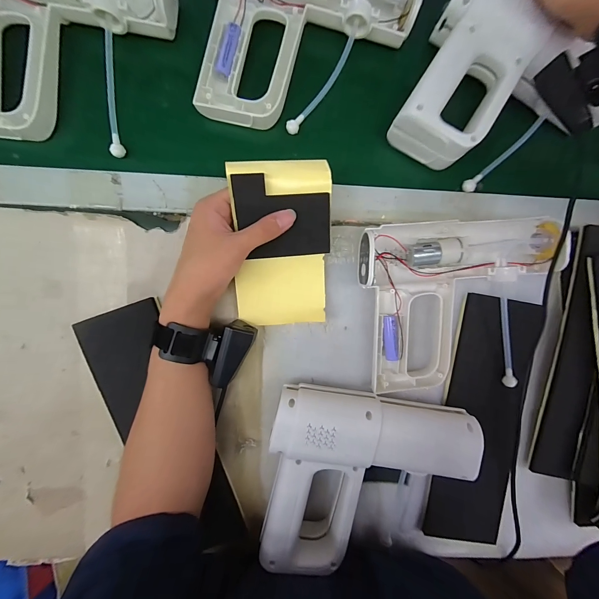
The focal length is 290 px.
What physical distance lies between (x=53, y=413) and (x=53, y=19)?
0.41 metres

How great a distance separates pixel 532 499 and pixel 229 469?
372 mm

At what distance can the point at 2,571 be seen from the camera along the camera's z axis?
0.55 m

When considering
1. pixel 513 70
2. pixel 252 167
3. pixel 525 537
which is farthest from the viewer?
pixel 525 537

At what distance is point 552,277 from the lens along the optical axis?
0.30m

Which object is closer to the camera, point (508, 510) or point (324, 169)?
point (324, 169)

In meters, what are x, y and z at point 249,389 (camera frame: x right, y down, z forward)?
(-0.059, 0.107, 0.344)

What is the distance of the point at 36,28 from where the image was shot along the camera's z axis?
0.30m

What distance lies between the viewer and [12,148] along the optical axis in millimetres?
329

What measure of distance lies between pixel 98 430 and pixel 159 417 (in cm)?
11.8

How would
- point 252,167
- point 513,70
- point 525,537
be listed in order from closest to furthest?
1. point 252,167
2. point 513,70
3. point 525,537

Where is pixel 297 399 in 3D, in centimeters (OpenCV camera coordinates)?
(-0.2, 10.1, 28.9)

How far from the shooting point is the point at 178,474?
0.28 meters

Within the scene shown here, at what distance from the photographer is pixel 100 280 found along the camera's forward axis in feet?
1.10

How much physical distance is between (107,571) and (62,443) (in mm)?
150

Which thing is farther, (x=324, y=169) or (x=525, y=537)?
(x=525, y=537)

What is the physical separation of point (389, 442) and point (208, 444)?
18.7 centimetres

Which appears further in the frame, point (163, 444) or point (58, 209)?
point (58, 209)

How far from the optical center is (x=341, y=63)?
325 millimetres

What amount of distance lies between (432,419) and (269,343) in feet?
0.63

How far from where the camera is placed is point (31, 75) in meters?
0.30

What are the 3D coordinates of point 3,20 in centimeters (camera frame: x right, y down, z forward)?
(-29.0, -27.3, 30.5)

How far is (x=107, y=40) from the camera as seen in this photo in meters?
0.31
